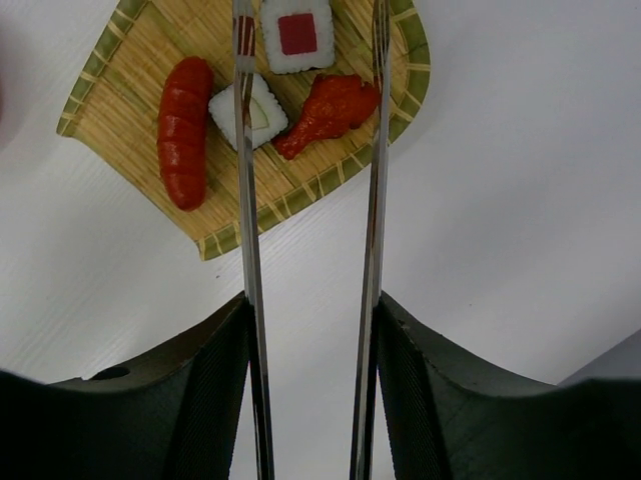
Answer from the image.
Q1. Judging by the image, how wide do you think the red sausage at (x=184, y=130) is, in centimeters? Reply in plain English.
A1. In reality, the red sausage at (x=184, y=130) is 2.8 centimeters wide.

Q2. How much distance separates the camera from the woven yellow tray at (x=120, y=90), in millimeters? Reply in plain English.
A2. The z-distance from the camera to the woven yellow tray at (x=120, y=90) is 238 millimeters.

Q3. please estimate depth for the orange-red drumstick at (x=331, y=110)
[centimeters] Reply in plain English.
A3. The orange-red drumstick at (x=331, y=110) has a depth from the camera of 24.3 centimeters.

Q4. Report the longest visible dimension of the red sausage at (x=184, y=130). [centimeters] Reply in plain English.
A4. A ruler laid along the red sausage at (x=184, y=130) would read about 9.1 centimeters.

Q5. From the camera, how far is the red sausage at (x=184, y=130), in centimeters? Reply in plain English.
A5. From the viewpoint of this photo, the red sausage at (x=184, y=130) is 23.3 centimeters away.

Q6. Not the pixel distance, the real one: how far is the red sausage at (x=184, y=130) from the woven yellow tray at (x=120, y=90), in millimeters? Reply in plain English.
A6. From the red sausage at (x=184, y=130) to the woven yellow tray at (x=120, y=90) it is 49 millimeters.

